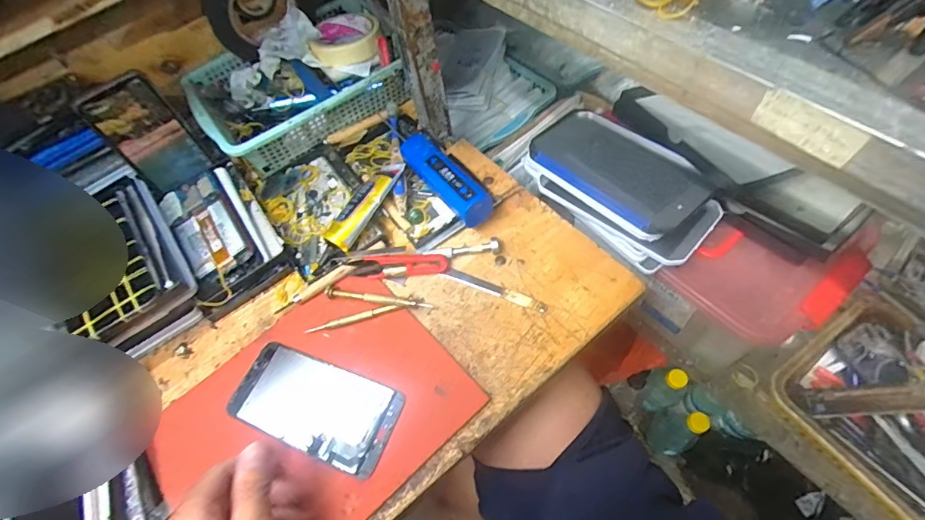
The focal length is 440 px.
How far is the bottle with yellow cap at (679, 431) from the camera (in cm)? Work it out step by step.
Opposite edges: (647, 429), (710, 429)
True size across the line of sight ≈ 11.6 cm
Size in the image = 710 − 647 = 63 px
Distance from the camera = focal length × true size ÷ size in the image = 440 × 11.6 ÷ 63 = 81.0 cm
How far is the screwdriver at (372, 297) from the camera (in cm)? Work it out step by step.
Opposite edges: (324, 291), (433, 305)
True size across the line of sight ≈ 10.9 cm
Size in the image = √((433 − 324)² + (305 − 291)²) = 110 px
Distance from the camera = focal length × true size ÷ size in the image = 440 × 10.9 ÷ 110 = 43.6 cm
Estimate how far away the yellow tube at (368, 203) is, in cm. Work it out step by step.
Opposite edges: (402, 165), (341, 251)
True size across the line of sight ≈ 11.7 cm
Size in the image = √((402 − 341)² + (251 − 165)²) = 105 px
Distance from the camera = focal length × true size ÷ size in the image = 440 × 11.7 ÷ 105 = 49.0 cm
